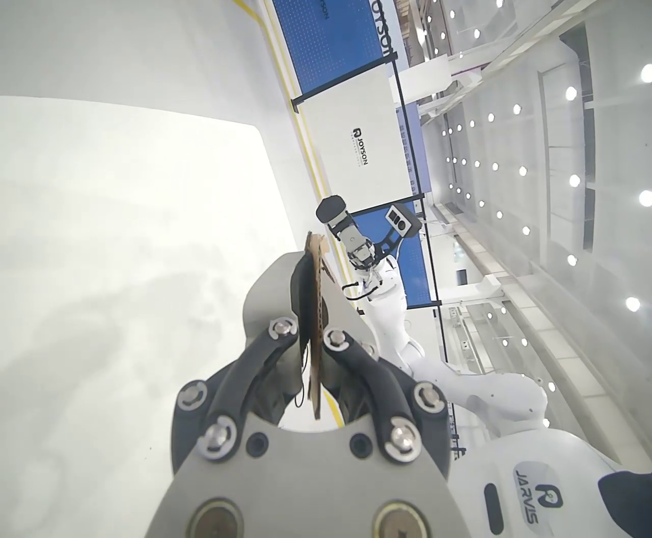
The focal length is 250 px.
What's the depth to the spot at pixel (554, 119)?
about 3.60 m
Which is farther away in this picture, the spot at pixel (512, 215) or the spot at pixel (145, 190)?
the spot at pixel (512, 215)
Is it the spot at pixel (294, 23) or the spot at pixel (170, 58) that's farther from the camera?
the spot at pixel (294, 23)
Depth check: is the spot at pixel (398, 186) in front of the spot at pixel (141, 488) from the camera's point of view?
no
